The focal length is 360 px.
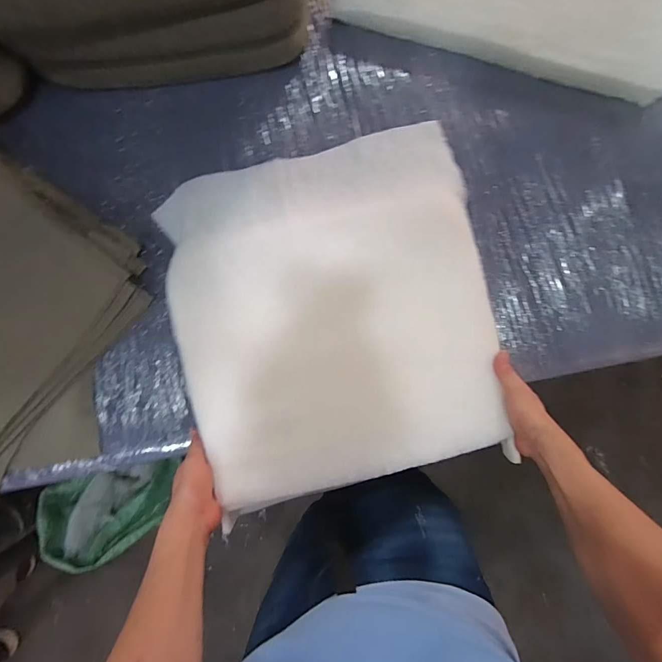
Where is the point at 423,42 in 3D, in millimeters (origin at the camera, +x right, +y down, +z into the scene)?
(155, -486, 601)

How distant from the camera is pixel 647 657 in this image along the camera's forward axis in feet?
1.032

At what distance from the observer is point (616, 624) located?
0.341 m

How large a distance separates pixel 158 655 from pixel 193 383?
292 mm

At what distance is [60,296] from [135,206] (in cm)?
23.3

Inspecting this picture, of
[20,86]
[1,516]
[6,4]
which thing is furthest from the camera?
[1,516]

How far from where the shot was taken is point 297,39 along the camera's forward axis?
0.565 meters

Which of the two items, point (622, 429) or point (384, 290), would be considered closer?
point (384, 290)

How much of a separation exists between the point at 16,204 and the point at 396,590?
789 millimetres

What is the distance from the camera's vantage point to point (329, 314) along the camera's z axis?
532 mm

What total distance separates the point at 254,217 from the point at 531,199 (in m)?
0.459

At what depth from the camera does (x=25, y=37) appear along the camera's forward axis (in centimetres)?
48.9

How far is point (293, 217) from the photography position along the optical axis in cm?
52.6

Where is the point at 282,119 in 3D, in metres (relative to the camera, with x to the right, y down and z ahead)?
(-0.082, -0.357, 0.608)

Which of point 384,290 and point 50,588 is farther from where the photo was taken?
point 50,588

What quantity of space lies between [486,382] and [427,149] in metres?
0.373

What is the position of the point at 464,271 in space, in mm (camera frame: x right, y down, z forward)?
(194, -86, 523)

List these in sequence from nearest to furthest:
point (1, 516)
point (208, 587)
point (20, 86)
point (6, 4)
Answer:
1. point (6, 4)
2. point (20, 86)
3. point (1, 516)
4. point (208, 587)

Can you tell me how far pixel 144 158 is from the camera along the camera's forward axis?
1.982 ft

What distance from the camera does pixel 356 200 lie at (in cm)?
53.4

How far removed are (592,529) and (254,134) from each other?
2.346 ft

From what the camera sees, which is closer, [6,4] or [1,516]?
[6,4]

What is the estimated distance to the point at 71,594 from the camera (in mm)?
1271
